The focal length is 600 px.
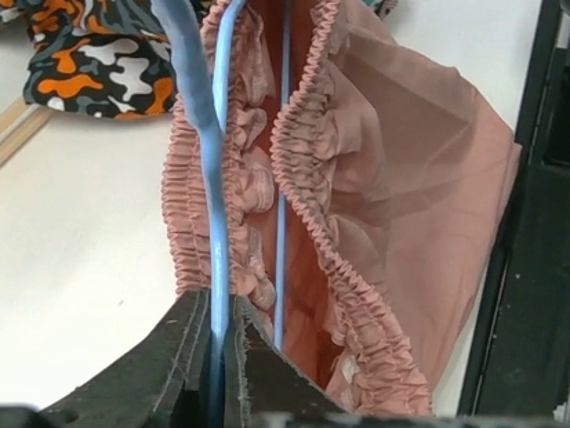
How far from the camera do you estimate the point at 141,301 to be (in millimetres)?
542

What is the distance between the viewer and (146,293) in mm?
546

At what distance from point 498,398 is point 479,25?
0.39 metres

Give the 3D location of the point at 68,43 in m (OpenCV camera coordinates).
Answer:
(-0.242, -0.189, 0.655)

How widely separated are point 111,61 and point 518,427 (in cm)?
66.3

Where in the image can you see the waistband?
(294, 162)

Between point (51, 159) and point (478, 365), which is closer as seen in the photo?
point (478, 365)

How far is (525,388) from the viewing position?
0.47 meters

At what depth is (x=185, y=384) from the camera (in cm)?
8.6

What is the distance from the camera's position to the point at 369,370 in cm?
22.0

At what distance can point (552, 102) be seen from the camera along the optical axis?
0.59 meters

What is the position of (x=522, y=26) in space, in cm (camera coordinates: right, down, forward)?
(24.6, -19.4, 64.9)

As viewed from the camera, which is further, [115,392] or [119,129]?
[119,129]

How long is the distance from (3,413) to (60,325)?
55.1 cm

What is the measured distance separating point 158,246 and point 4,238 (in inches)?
6.63

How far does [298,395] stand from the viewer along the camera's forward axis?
8.2 cm

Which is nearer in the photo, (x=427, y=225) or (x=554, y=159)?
(x=427, y=225)

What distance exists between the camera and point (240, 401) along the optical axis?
80 mm
